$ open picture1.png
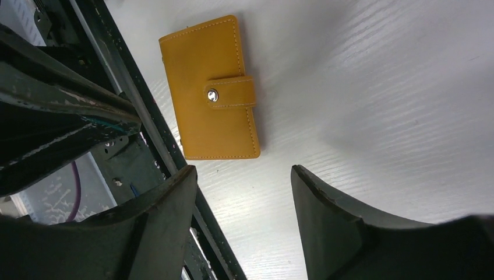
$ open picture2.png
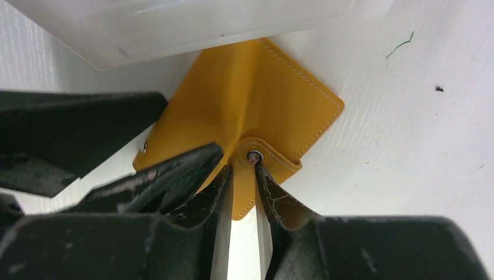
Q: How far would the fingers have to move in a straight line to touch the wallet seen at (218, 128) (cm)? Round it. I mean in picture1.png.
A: The gap from the gripper tips to the wallet seen at (218, 128) is around 6 cm.
